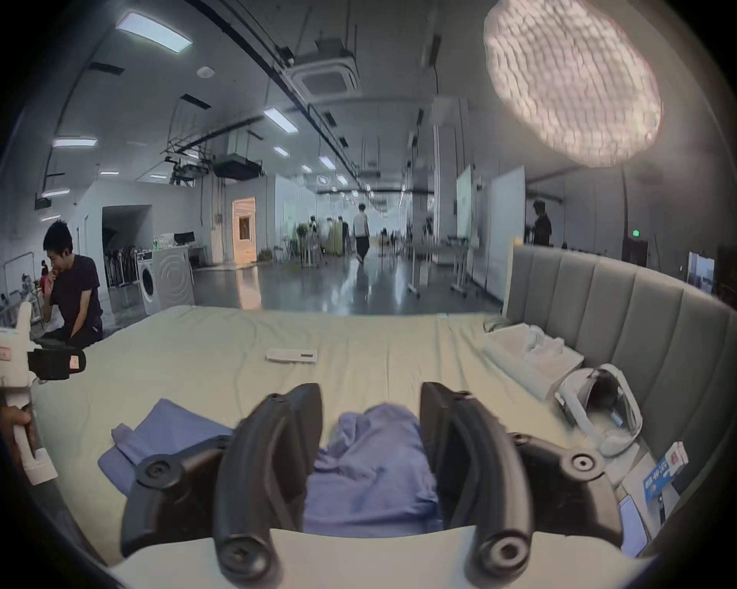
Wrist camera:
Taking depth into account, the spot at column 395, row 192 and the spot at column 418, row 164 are 1.26 m apart.
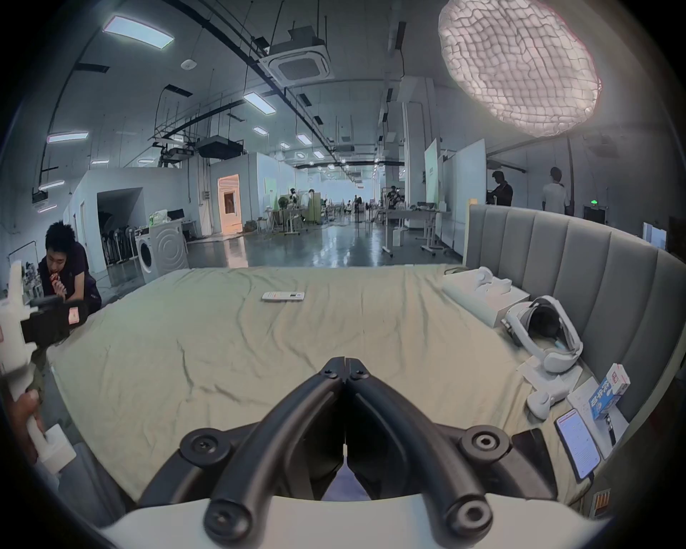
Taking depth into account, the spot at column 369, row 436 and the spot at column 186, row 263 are 3.30 m apart.
